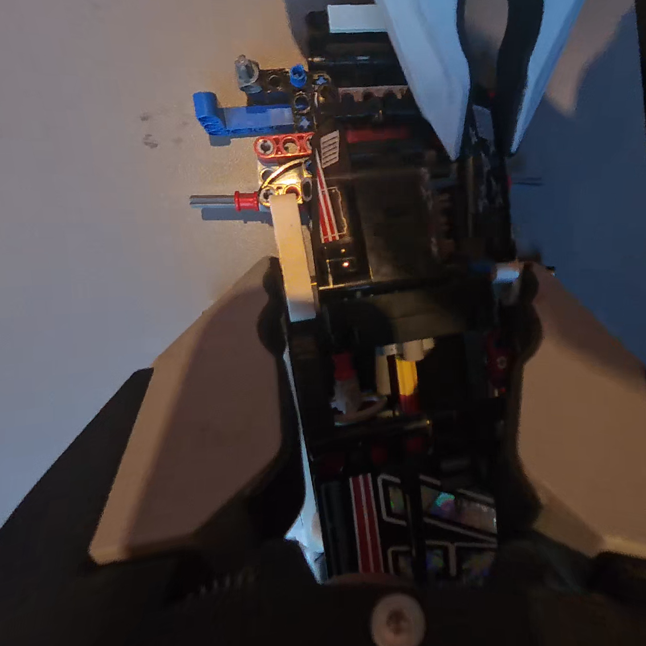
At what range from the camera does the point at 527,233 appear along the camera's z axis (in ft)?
0.615

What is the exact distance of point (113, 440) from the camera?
0.274ft

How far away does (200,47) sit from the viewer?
0.178m

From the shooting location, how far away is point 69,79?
17.9 cm

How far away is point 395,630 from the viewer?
0.176ft

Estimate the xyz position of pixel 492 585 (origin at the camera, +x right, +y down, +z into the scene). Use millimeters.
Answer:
(22, 32, 55)

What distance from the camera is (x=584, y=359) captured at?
8.4cm

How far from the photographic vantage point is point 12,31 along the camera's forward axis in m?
0.177

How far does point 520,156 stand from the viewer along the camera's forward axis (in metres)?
0.183

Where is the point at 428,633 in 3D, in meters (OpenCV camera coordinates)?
(0.012, 0.033, 0.050)

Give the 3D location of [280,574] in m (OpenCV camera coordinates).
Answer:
(-0.004, 0.031, 0.060)

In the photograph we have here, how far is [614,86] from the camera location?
7.04 inches
